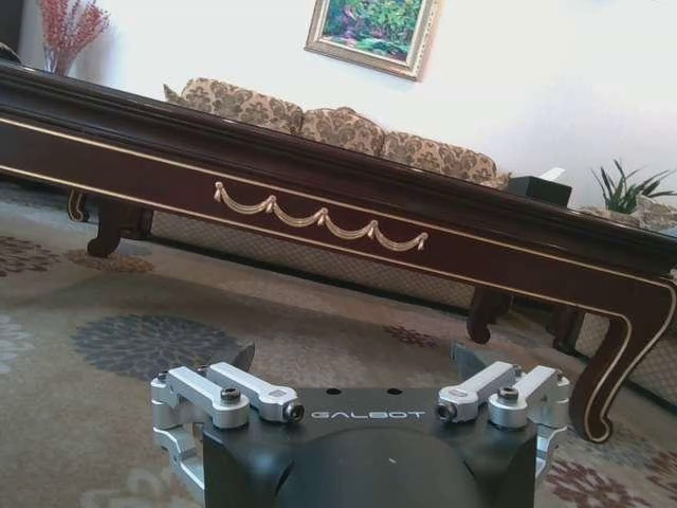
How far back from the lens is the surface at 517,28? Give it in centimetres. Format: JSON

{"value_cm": 281.9}

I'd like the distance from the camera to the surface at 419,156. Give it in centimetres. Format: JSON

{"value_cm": 258.0}

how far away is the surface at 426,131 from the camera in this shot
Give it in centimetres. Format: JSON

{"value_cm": 288.0}

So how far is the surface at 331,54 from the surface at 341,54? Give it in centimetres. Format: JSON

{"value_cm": 6.4}

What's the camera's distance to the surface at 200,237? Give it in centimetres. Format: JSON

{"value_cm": 197.8}

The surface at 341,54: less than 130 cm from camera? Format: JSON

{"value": false}

